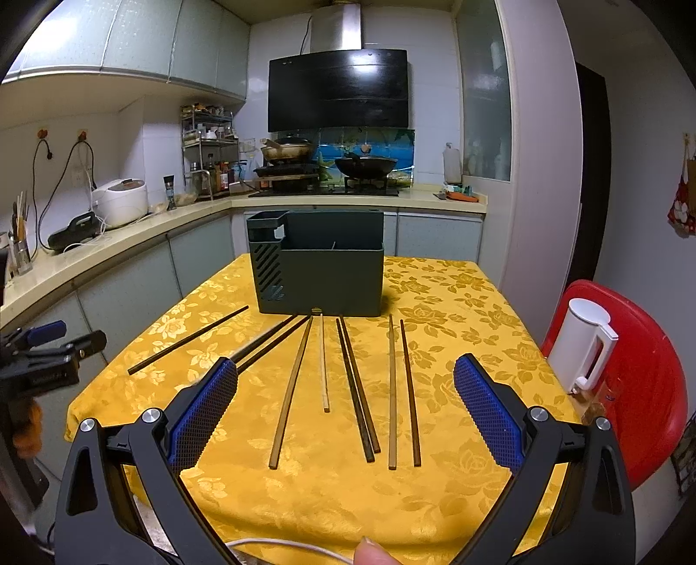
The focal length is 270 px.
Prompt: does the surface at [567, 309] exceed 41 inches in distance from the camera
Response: no

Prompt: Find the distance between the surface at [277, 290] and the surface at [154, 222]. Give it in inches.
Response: About 29.7 inches, straight-line.

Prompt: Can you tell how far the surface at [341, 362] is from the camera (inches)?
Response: Maybe 13.2 inches.

